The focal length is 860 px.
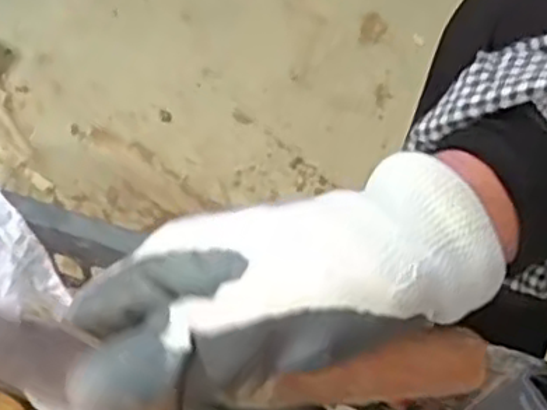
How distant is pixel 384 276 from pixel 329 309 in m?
0.020

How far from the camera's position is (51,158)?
33.29 inches

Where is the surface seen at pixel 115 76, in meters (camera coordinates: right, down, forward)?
(-0.165, -0.134, 0.892)

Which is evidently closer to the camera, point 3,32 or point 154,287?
point 154,287

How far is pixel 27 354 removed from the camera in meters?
0.236

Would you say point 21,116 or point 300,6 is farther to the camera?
point 300,6

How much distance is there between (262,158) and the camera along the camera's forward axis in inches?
35.36

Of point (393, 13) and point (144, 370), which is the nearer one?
point (144, 370)

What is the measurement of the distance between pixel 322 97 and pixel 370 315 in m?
0.695

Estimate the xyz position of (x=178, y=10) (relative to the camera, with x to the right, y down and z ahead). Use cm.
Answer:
(-10.4, -21.2, 93.8)

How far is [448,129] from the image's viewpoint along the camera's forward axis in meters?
0.306

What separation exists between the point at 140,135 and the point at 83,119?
59 mm

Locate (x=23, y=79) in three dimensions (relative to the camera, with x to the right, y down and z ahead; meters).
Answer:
(-0.268, -0.135, 0.910)

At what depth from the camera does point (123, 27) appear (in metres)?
0.902

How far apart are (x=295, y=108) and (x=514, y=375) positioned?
19.47 inches

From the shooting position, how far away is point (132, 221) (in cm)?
84.5

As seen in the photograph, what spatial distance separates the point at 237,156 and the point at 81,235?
39.9cm

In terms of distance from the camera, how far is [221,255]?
254mm

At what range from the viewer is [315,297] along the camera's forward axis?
0.242 meters

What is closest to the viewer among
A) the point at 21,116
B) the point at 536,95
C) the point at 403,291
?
the point at 403,291

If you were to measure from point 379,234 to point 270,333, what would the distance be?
4.7cm

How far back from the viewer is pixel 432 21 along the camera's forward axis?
988mm

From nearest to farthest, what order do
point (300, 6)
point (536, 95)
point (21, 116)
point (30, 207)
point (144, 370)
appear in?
point (144, 370) → point (536, 95) → point (30, 207) → point (21, 116) → point (300, 6)
